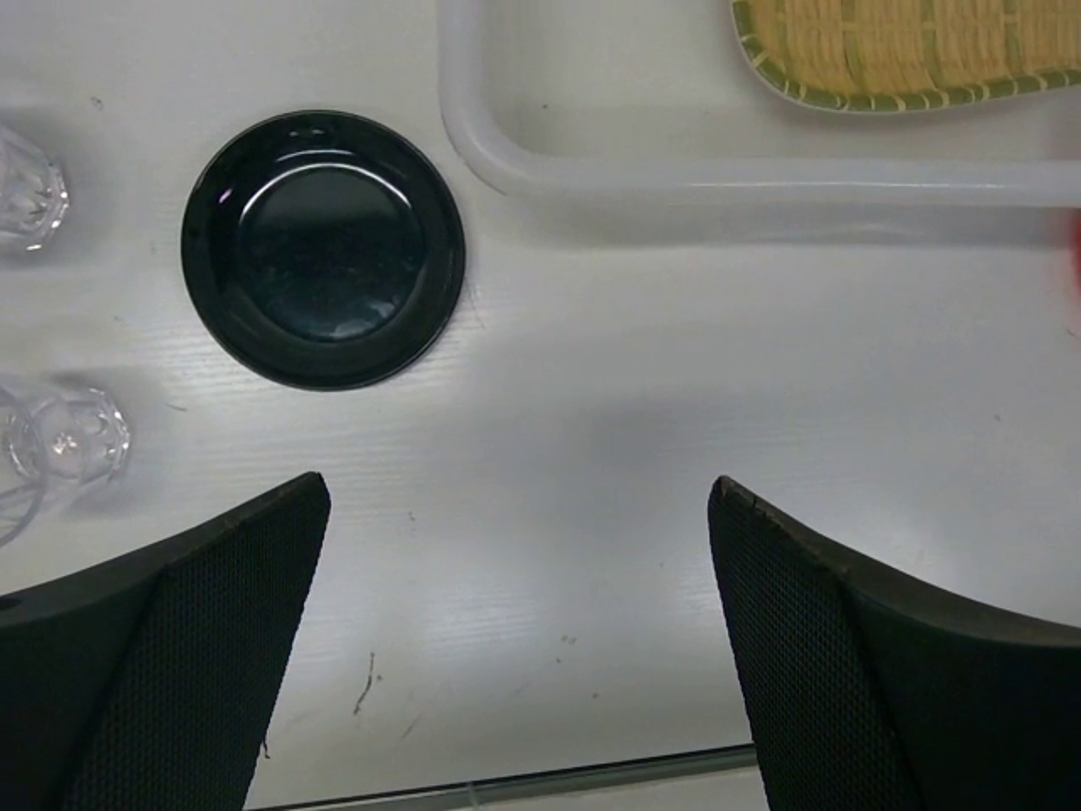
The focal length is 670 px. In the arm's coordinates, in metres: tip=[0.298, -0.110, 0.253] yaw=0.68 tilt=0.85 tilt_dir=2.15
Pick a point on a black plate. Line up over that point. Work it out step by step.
Black plate: pixel (325, 237)
Going straight down, the gripper lands at: (485, 425)
Offset right in the image ≈ -0.090 m
Offset up in the image ≈ 0.105 m
Image right, in the arm's axes = (cos(yaw), sin(yaw)) = (cos(0.68), sin(0.68)) = (0.778, 0.629)
Image up, in the arm's axes = (-sin(yaw), cos(yaw)) = (-0.629, 0.778)
Move = offset right · image right + offset up · image up = -0.090 · (0.778, 0.629) + 0.105 · (-0.629, 0.778) = (-0.136, 0.025) m
Target = tip + move = (0.298, -0.110) + (-0.136, 0.025) = (0.162, -0.085) m
Length of the move = √((-0.136)² + 0.025²) = 0.138 m
Lined up to begin with (within 0.02 m)? 0.138 ≥ 0.02, so no
